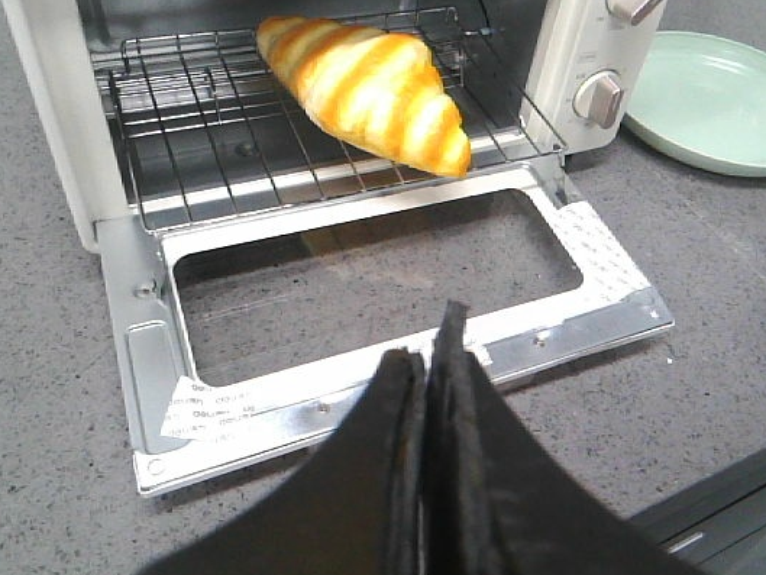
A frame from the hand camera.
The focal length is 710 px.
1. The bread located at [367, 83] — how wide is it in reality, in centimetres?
7 cm
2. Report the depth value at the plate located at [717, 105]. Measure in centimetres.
62 cm
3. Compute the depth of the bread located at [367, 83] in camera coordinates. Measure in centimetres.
38 cm
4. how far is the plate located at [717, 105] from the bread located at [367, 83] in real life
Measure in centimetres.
37 cm
